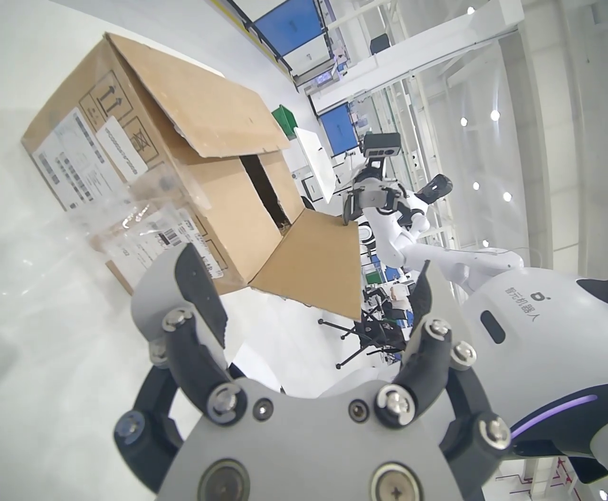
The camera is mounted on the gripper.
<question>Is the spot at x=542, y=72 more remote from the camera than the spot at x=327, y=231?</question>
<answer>Yes.</answer>
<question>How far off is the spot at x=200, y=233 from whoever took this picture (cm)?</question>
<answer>21.2</answer>
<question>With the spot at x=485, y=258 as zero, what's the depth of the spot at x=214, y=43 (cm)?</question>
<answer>154.7</answer>
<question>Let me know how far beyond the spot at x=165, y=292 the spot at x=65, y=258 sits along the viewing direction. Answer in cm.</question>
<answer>13.6</answer>
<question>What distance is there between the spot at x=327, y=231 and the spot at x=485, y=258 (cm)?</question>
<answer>39.9</answer>
